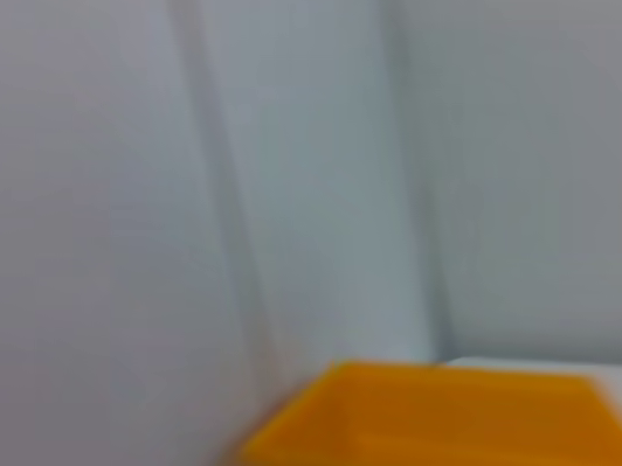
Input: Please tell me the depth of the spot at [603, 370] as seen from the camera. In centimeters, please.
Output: 72.8
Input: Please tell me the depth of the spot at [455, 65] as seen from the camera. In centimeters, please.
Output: 76.8
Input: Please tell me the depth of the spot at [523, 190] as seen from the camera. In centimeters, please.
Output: 77.8
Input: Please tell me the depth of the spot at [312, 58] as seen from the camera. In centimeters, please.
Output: 58.8
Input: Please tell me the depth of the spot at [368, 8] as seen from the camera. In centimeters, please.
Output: 70.4
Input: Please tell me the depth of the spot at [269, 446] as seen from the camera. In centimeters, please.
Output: 44.1
